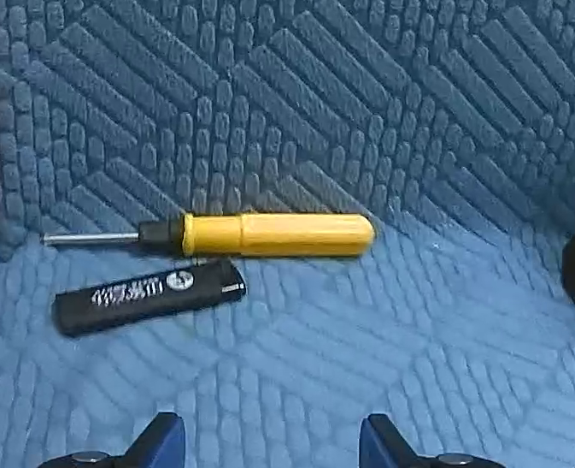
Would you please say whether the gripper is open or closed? It is open.
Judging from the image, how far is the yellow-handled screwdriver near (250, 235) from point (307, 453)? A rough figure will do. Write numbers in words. Eleven centimetres
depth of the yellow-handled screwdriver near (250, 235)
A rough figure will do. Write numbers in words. Thirty-one centimetres
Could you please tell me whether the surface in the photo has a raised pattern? Yes, it does.
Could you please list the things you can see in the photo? Yellow-handled screwdriver, black lighter-like object with white print, blue textured fabric, gripper fingers, dark object at the right edge.
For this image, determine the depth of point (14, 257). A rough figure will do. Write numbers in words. Twenty-nine centimetres
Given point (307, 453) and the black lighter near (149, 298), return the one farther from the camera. The black lighter near (149, 298)
